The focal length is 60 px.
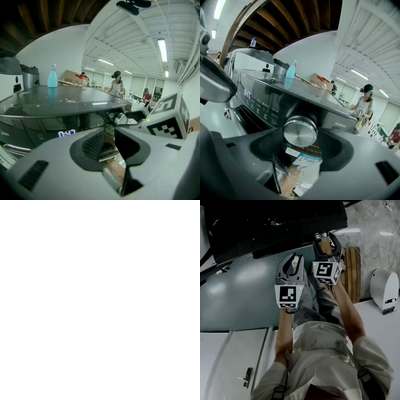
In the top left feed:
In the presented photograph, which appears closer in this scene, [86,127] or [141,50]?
[86,127]

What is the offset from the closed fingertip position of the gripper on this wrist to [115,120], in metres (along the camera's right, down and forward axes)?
(0.030, 0.021, 0.089)

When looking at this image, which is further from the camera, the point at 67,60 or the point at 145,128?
the point at 67,60

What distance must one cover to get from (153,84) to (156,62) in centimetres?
264.2

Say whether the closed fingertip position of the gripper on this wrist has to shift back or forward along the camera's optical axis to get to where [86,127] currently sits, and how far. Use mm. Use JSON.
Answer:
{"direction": "forward", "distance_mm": 40}

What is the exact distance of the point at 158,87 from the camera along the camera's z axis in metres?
3.609

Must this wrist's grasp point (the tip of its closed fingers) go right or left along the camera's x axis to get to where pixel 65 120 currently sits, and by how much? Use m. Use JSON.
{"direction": "left", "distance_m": 0.101}

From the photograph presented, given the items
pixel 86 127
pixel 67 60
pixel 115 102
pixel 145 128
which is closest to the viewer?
pixel 145 128

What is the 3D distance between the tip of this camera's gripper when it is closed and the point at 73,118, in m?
0.087

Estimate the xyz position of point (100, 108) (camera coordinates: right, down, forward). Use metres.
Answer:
(0.000, 0.023, 0.167)

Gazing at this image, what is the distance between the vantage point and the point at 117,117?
19.8 cm

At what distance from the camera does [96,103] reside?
0.200 metres

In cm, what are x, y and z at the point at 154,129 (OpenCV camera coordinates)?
(8.7, 5.0, 6.6)

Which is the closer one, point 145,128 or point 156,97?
point 145,128

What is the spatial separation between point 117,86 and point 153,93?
4.738 m

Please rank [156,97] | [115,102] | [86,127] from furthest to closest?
[156,97] > [115,102] > [86,127]

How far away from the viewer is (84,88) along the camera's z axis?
1.818ft

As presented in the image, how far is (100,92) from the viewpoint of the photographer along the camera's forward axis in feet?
1.390

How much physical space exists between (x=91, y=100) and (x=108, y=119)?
9.6cm

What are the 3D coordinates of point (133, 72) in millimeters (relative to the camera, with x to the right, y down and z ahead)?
(2792, -2357, 4180)

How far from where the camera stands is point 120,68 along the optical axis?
4608mm

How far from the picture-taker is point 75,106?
0.157 m

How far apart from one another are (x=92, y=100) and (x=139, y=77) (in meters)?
5.722

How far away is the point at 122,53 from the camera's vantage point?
2398 mm

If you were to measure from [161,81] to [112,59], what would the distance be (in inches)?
179.30

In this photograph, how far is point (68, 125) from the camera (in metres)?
0.123

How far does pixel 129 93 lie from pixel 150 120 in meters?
5.541
